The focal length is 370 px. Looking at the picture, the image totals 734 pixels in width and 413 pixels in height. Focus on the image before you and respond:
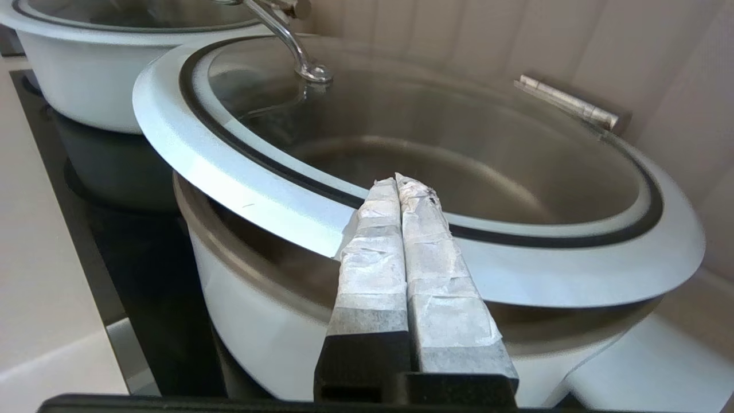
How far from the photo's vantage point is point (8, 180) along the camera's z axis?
33.8cm

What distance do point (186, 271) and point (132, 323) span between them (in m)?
0.050

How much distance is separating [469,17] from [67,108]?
44.6 cm

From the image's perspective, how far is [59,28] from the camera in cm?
34.7

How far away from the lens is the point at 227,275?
15.4 centimetres

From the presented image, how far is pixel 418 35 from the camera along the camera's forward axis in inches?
16.96

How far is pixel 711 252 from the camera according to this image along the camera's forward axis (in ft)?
0.900

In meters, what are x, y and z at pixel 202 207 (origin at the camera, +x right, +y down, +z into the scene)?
(-0.074, -0.001, 0.160)

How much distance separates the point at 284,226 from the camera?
0.418 ft

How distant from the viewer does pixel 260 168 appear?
0.141 meters

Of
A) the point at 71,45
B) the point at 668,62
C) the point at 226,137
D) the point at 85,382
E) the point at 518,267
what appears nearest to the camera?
the point at 518,267

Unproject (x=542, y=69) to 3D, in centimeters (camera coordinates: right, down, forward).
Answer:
(16.1, -13.0, 33.6)

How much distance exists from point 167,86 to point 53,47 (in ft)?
0.933

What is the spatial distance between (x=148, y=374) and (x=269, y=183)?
0.154 m

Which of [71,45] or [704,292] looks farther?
[71,45]

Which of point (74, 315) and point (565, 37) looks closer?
point (74, 315)

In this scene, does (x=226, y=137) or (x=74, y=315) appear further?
(x=74, y=315)

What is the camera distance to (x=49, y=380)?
197 millimetres

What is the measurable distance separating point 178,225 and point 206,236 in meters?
0.182

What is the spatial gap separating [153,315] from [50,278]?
87 millimetres

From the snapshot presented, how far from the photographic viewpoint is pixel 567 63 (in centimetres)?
31.9

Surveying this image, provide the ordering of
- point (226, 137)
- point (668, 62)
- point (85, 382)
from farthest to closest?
point (668, 62), point (85, 382), point (226, 137)

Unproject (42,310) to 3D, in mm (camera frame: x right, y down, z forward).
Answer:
(-211, 65, 231)
